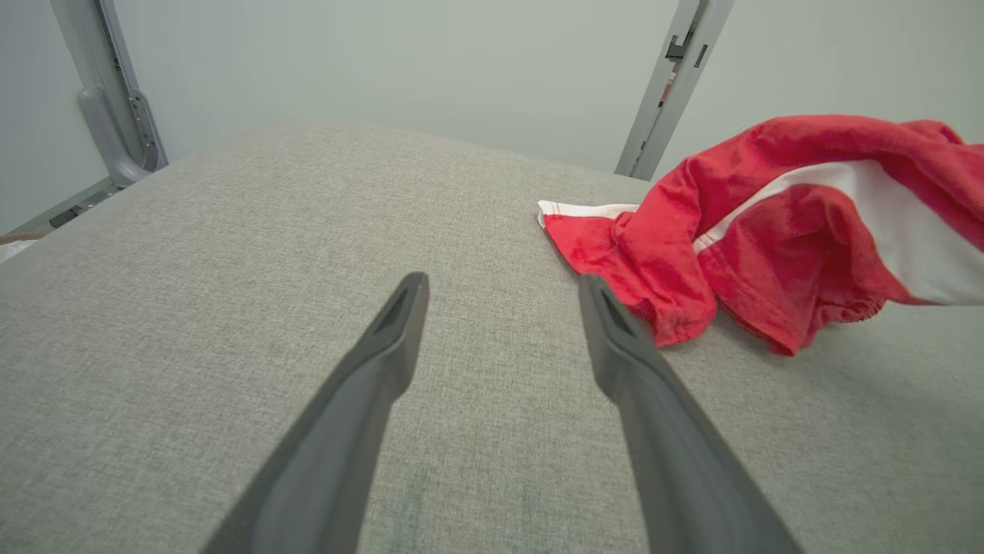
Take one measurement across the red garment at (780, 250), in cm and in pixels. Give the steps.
Real span ~ 14.8 cm
Endpoints: (748, 130), (806, 345)
Span in pixels = sqrt((806 - 748)**2 + (345 - 130)**2) = 223 px
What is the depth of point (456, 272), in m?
0.246
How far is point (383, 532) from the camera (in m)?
0.141
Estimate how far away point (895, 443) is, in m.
0.198
